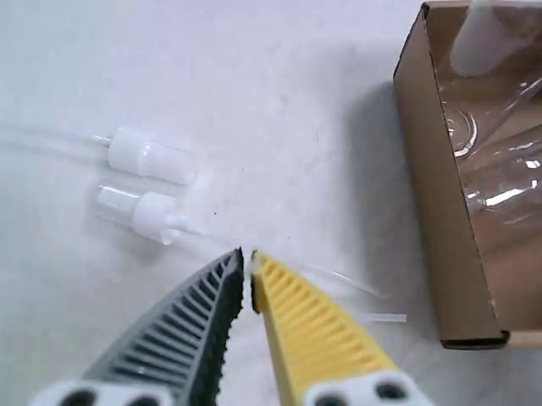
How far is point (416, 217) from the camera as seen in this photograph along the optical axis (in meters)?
0.206

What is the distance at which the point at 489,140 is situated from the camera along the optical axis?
0.217 metres

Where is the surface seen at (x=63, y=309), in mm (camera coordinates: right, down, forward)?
(-105, 51, 193)

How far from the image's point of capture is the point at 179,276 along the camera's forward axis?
0.197 metres

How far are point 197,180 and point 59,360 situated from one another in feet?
0.368

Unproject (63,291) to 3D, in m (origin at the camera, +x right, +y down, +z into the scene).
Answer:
(-0.107, 0.043, 0.197)

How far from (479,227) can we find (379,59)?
122 millimetres

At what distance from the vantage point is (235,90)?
0.240 m

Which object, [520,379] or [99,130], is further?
[99,130]

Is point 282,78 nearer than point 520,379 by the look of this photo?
No

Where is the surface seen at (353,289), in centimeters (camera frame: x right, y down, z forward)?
(4.1, 4.1, 19.1)

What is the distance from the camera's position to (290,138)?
0.225m

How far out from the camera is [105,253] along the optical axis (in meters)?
0.204

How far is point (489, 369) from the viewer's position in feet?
0.583

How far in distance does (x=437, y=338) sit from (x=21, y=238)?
223mm

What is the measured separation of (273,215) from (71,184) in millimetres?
119

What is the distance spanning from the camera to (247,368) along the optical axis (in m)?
0.179

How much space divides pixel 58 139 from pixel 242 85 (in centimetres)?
11.8

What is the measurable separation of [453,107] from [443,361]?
5.53 inches

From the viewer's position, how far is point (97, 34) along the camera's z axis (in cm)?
27.0
